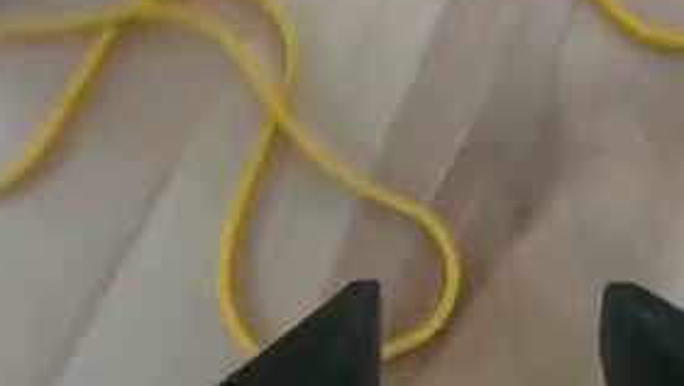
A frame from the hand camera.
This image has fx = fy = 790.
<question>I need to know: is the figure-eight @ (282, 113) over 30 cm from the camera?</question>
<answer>No</answer>
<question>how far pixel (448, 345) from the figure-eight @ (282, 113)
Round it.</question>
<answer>5 cm</answer>
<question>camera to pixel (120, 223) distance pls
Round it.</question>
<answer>15 cm</answer>
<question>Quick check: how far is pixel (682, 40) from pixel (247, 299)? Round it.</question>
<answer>9 cm</answer>
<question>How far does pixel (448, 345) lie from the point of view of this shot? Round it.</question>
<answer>14 cm</answer>
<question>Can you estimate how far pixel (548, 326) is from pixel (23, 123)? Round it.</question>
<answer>10 cm</answer>
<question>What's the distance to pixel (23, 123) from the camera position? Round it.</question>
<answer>15 cm</answer>
